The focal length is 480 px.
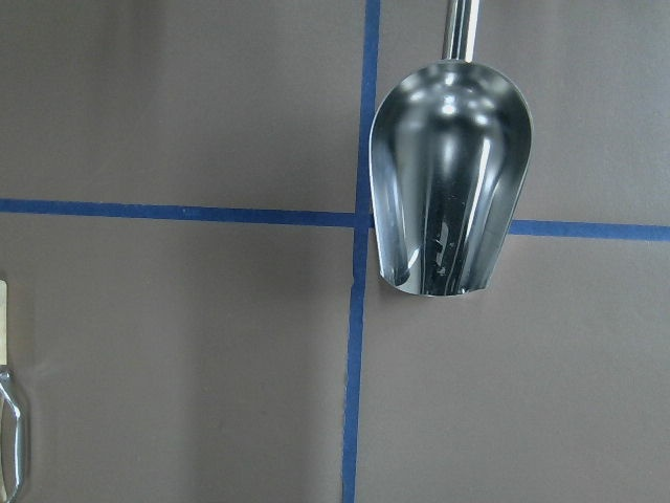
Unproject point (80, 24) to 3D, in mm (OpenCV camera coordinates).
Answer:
(-187, -164, 351)

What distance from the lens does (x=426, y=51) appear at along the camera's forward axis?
0.334m

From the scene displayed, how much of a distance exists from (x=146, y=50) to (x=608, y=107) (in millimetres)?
325

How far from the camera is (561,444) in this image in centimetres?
33.0

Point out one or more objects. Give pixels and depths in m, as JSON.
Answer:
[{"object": "metal scoop", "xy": [449, 189], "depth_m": 0.299}]

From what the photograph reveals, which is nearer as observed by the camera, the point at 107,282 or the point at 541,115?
the point at 541,115

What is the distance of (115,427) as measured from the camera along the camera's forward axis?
13.89 inches

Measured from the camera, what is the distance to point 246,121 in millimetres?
344

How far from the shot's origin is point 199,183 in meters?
0.346

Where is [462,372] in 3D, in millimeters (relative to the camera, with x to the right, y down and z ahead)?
(87, 85, 335)

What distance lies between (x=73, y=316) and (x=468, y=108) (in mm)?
309

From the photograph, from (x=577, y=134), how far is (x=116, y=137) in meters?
0.323

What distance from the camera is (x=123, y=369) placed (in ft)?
1.155

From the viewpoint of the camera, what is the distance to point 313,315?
34.2cm

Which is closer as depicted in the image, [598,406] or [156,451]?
[598,406]

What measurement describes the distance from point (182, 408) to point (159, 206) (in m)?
0.146

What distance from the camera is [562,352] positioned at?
330mm
